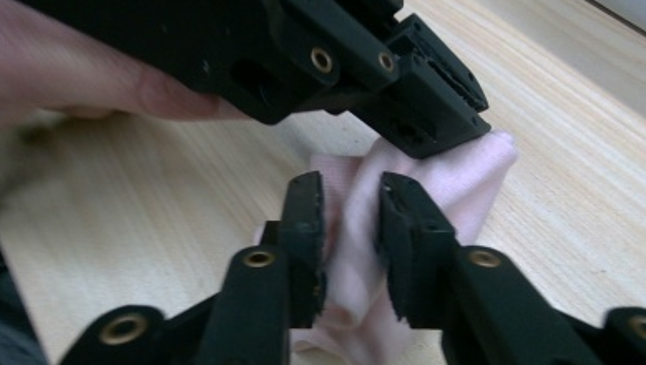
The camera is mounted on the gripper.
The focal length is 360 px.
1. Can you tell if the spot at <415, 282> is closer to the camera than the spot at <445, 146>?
Yes
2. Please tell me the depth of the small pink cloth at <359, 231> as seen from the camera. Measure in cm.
Depth: 8.7 cm.
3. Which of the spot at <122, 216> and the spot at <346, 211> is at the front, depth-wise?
the spot at <346, 211>
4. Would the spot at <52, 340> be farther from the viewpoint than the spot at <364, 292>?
Yes
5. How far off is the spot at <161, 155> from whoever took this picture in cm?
14.7 cm, roughly.
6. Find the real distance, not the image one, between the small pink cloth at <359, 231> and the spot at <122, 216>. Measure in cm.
Around 9.8 cm.
